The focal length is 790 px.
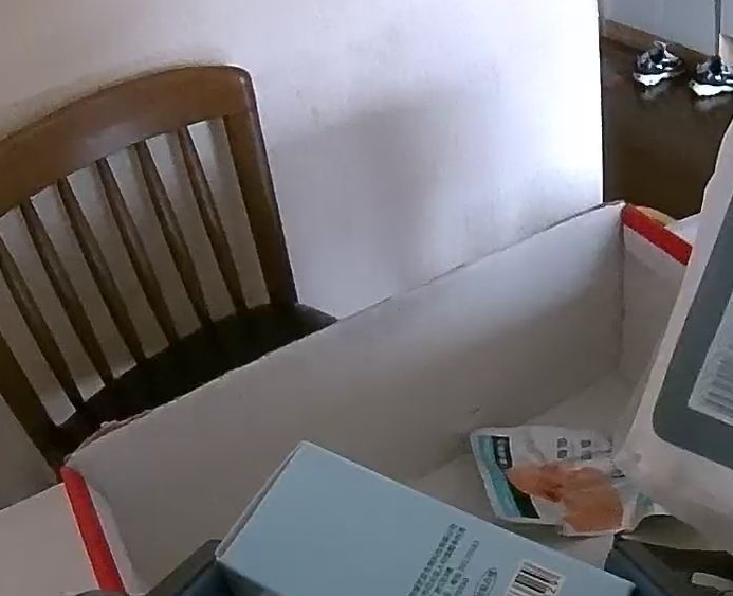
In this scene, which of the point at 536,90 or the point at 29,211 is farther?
the point at 536,90

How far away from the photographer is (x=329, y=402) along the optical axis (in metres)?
0.337

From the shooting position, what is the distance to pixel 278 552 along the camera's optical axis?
13.0 cm

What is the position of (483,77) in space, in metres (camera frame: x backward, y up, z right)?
(-1.182, 0.343, 0.177)

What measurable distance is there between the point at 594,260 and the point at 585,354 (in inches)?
2.18

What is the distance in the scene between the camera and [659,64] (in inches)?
99.66

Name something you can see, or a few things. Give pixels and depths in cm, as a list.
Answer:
- box [414,587]: 12.4 cm

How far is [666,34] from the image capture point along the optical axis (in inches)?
104.64

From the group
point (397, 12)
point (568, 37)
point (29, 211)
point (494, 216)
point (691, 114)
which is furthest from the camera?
point (691, 114)

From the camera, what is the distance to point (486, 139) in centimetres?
124.0

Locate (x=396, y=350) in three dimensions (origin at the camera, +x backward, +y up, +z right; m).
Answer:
(-0.341, -0.023, 0.013)

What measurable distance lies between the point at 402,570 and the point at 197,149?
0.935 m

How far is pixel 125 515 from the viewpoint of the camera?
0.310m

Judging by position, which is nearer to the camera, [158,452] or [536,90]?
[158,452]

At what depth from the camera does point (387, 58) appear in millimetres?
1095

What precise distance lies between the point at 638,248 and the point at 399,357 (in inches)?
4.95

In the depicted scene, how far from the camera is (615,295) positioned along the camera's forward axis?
1.262 ft

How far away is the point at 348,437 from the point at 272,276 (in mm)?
765
